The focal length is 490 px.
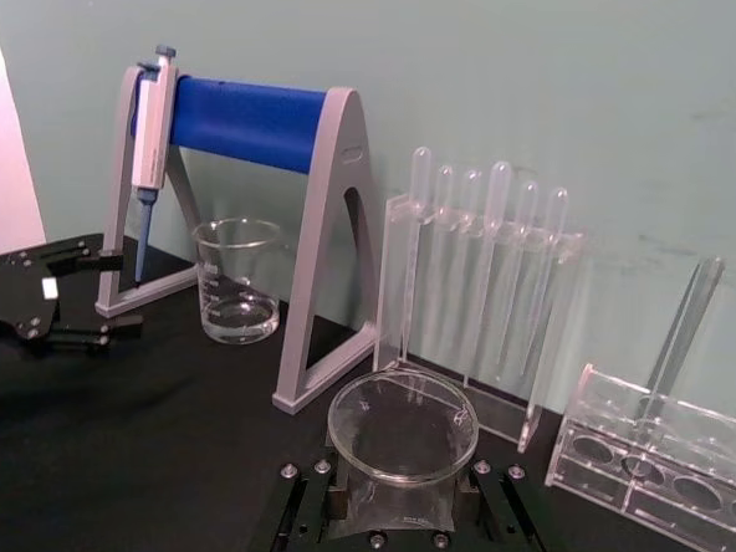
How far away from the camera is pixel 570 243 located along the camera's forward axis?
353 millimetres

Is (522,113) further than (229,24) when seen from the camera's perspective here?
No

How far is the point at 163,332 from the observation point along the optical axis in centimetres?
54.5

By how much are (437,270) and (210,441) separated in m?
0.252

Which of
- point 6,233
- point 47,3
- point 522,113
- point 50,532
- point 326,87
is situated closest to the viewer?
point 50,532

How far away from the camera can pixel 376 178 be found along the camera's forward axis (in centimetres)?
49.9

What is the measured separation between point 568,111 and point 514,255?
0.124 m

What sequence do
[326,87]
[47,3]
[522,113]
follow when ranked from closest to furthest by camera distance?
[522,113], [326,87], [47,3]

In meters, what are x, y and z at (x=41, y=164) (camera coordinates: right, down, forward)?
(-0.606, -0.207, 0.912)

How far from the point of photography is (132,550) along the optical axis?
31.2 centimetres

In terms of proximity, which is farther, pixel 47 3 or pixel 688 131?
pixel 47 3

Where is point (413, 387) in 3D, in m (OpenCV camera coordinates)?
(0.015, 0.037, 0.164)

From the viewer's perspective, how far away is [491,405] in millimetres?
453

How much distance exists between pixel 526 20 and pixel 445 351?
31.1 centimetres

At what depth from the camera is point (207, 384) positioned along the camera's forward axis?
46.7cm

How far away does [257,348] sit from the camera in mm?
525

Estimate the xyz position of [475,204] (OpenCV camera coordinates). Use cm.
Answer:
(8.6, -5.7, 39.1)

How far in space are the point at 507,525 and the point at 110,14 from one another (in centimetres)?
77.7

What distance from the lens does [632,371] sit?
409 mm

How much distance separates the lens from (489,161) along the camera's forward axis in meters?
0.425

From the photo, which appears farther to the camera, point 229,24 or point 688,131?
point 229,24

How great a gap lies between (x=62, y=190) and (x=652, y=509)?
994mm

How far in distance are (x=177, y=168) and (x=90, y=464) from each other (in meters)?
0.341
